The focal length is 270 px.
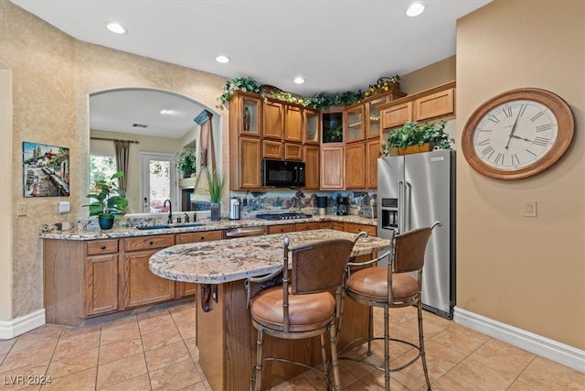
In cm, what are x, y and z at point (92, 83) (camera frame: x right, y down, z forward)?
(-233, -130, 317)

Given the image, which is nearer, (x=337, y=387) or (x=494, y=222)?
(x=337, y=387)

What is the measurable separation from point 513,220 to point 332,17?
8.26ft

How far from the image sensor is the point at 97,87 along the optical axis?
319 cm

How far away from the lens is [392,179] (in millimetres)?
3326

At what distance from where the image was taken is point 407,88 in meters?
3.97

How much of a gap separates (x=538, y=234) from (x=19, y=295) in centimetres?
467

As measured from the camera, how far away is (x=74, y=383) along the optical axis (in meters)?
1.87

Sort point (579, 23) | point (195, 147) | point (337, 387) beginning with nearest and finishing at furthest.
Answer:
point (337, 387) → point (579, 23) → point (195, 147)

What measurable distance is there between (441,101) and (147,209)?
17.0ft

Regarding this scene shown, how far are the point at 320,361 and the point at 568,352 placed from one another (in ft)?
6.15

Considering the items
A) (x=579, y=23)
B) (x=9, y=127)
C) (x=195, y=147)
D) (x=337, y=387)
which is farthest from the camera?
(x=195, y=147)

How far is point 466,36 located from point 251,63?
246 cm

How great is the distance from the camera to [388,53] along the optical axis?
3402 mm

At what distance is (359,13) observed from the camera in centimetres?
262

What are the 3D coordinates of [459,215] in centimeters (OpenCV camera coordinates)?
(169, 20, 275)

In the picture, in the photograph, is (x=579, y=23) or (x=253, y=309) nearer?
(x=253, y=309)

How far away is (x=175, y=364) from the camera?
2.09 metres

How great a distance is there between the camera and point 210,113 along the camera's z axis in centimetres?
406

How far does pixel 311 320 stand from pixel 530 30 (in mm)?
2892

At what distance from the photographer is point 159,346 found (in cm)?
236

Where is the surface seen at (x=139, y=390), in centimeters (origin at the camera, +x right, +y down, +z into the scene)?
(-102, 130, 181)

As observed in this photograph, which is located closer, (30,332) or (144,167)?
(30,332)
